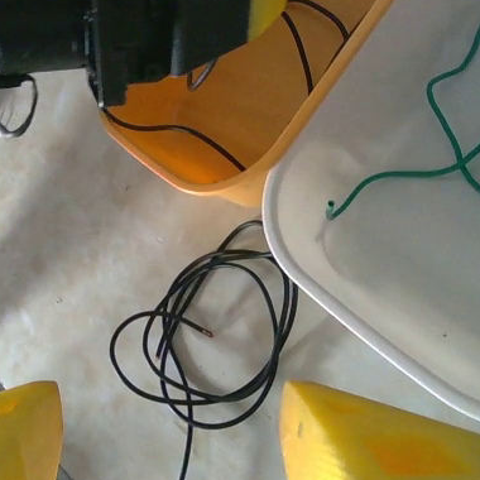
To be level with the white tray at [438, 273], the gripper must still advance 5.4 in.
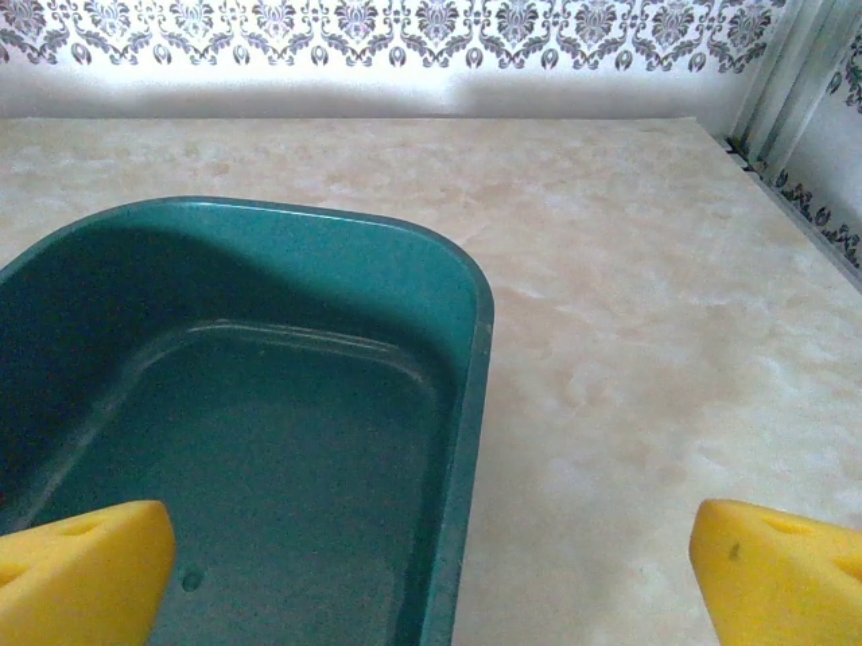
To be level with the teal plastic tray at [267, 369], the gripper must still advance 5.0 in.
